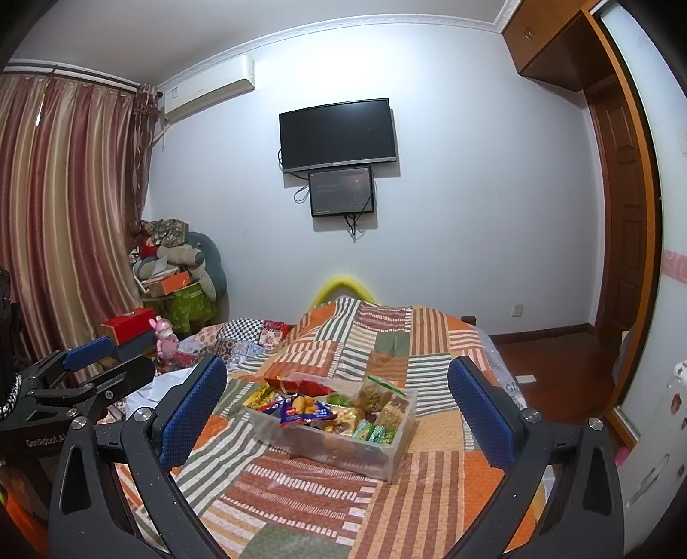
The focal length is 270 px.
**Question:** Which direction must the red box at 123,329 be moved, horizontally, to be centred in the photograph?
**Answer:** right

**Question:** Direction check: does moving the smaller monitor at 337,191 to the red box at 123,329 mean going left or right in the image?
**Answer:** left

**Question:** Is the red box at 123,329 on the right-hand or left-hand side of the patchwork bed cover at 265,503 in this picture?
**Answer:** left

